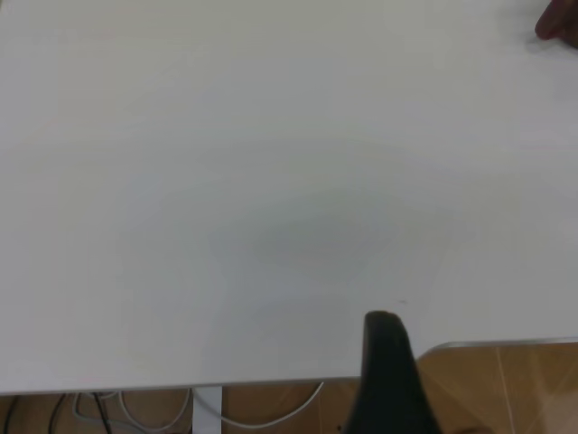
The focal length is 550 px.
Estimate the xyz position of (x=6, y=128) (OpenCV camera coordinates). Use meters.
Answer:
(-0.285, -0.094, 0.553)

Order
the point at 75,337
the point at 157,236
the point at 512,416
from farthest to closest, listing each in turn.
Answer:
the point at 512,416 > the point at 157,236 > the point at 75,337

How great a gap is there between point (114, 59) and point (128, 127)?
90 millimetres

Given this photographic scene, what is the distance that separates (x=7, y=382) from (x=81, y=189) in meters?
0.179

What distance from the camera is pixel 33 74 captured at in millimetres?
580

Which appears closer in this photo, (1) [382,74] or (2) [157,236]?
(2) [157,236]

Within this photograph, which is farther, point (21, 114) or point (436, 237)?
point (21, 114)

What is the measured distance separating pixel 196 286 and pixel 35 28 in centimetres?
35.3

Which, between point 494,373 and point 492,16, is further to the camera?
point 494,373

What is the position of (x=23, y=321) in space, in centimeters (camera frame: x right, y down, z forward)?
(-22.9, 8.3, 47.3)

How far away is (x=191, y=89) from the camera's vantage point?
56.8cm

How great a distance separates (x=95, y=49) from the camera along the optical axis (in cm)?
59.2

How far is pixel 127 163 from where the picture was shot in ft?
1.749

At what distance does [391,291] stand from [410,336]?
1.60 inches

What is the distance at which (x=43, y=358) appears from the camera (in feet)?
1.509

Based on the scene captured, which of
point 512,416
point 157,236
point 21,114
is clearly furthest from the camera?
point 512,416

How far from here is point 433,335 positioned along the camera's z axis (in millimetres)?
462

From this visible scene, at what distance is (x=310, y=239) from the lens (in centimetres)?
49.7

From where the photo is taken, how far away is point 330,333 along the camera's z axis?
0.462m

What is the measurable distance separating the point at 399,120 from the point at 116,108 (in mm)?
283

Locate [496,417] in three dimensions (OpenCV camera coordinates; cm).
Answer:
(42.2, 40.7, 117.4)

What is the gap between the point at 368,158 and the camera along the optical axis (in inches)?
20.89

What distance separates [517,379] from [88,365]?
1.012 meters
